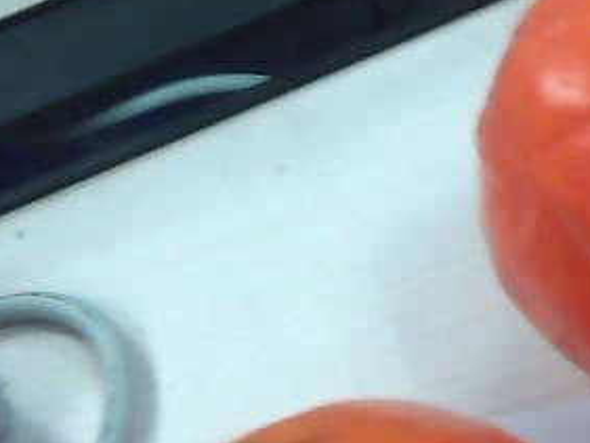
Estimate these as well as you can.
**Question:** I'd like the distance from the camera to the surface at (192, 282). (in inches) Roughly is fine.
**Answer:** 9 in

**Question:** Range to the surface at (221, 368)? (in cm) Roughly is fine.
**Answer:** 21 cm

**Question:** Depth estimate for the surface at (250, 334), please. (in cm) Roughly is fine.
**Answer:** 22 cm

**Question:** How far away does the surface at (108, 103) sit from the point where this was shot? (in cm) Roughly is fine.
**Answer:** 29 cm

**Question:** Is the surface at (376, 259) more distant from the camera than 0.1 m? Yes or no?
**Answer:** yes

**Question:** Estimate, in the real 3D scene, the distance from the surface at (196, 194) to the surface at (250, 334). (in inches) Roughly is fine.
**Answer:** 2 in

